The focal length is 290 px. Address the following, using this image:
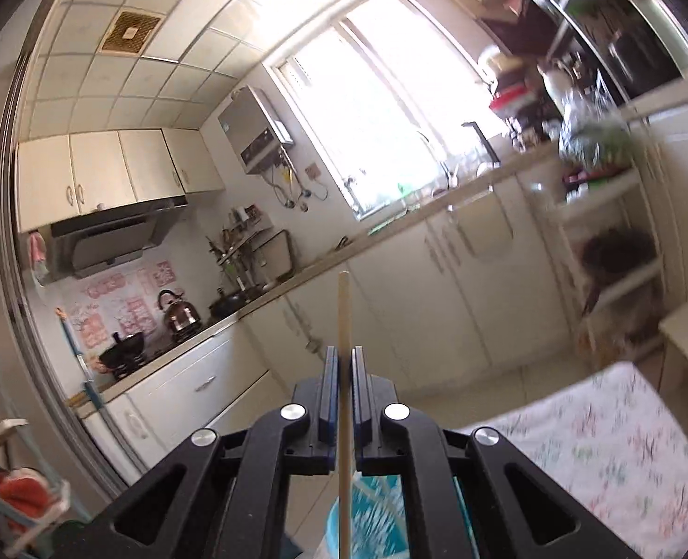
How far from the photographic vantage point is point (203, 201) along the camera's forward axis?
194.0 cm

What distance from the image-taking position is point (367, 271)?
114.3 cm

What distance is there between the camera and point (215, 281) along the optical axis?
2.053m

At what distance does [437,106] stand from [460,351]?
1308mm

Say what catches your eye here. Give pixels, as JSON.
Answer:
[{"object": "teal basket", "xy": [373, 534]}]

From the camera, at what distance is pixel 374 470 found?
2.61 inches

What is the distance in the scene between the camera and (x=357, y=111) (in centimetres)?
153.3

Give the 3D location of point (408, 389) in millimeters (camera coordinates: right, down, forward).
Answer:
(300, 507, 1236)

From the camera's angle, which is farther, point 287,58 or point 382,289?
point 287,58

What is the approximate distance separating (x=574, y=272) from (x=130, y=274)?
7.608 ft

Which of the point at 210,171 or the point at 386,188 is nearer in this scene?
the point at 386,188

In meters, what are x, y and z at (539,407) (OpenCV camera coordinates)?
(0.301, 0.195, 0.332)

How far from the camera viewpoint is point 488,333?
1006mm

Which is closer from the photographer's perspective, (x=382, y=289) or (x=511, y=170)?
(x=511, y=170)

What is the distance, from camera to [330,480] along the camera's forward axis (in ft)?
3.181

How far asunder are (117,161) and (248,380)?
1564 mm

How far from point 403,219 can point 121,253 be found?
1737 mm

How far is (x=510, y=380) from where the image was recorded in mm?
979
